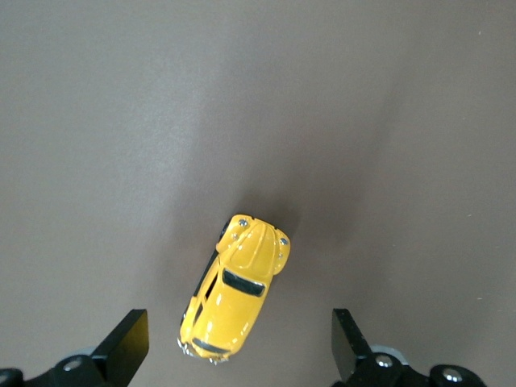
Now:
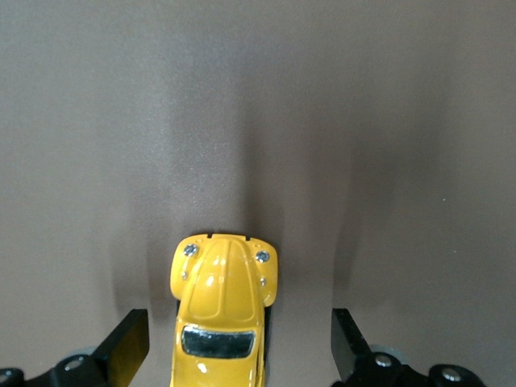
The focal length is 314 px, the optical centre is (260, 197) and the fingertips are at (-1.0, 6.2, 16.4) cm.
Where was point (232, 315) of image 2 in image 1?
[255, 271]
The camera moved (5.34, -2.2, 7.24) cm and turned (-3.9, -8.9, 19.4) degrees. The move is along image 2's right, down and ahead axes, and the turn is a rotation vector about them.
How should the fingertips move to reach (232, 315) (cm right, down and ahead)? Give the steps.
Same point in image 1: (255, 271)
Lens distortion: small
Corrected for the turn = (255, 271) rotated by (3.9, 8.9, -19.4) degrees = (324, 239)
Parallax in x = 324 - 232 = 92 px
Pixels from centre = 324 - 260 = 64 px
Depth = (focal length * move right - pixels from centre * move ahead) / parallax = (314 * 5.34 - 64 * 7.24) / 92 = (1676.76 - 463.36) / 92 = 1213.4 / 92 = 13.2 cm
Right of the camera = (x - centre x) * depth / focal length = (232 - 260) * 13.2 / 314 = -1.2 cm
Down from the camera = (y - centre y) * depth / focal length = (315 - 197) * 13.2 / 314 = 5.0 cm
Offset = (right, down, depth) - fingertips = (-1.2, 5.0, 13.2) - (-1.0, 6.2, 16.4) = (-0.2, -1.2, -3.2) cm
Between the fingers? maybe
